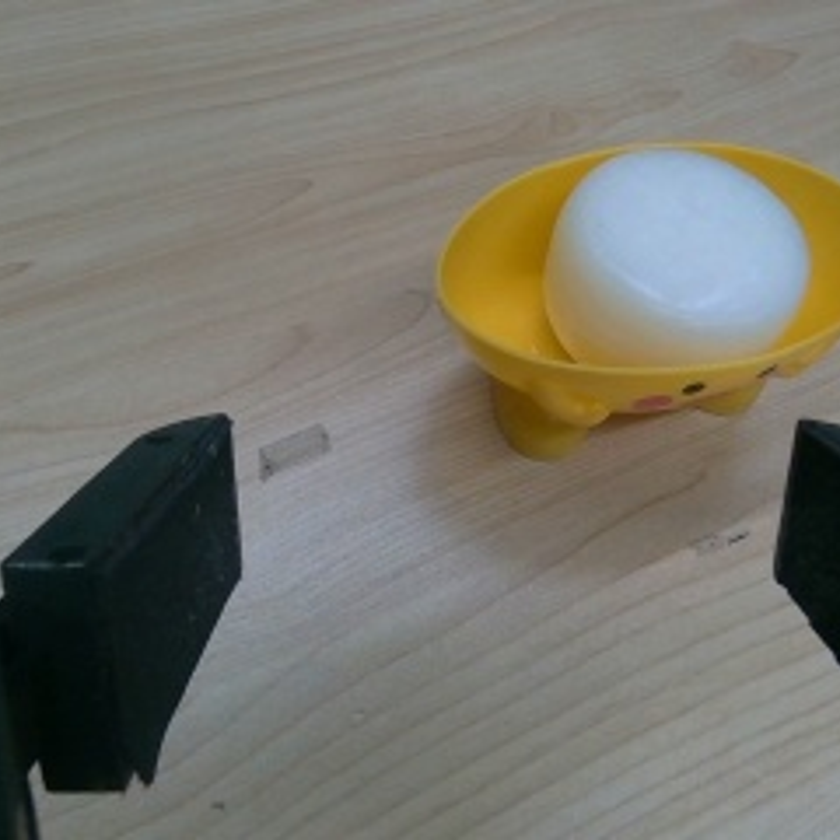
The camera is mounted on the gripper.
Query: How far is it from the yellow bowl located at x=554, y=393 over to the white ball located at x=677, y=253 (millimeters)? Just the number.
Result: 45
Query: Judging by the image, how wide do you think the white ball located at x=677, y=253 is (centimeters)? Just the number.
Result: 6.4
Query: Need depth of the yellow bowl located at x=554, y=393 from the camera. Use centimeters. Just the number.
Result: 18.6
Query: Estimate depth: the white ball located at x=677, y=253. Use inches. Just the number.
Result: 7.2
